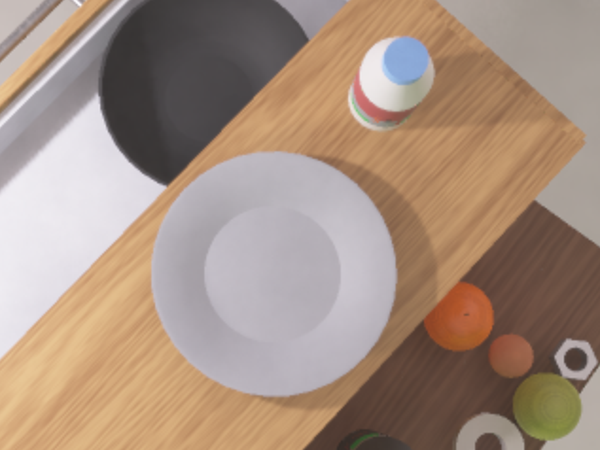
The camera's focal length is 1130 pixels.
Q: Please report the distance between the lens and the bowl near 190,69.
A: approximately 0.944 meters
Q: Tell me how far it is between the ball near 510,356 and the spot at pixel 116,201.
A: approximately 0.452 meters
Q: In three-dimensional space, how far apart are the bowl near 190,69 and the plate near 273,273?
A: approximately 0.206 meters
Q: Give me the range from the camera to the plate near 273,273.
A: approximately 0.847 meters
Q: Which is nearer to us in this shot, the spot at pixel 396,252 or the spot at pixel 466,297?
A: the spot at pixel 396,252
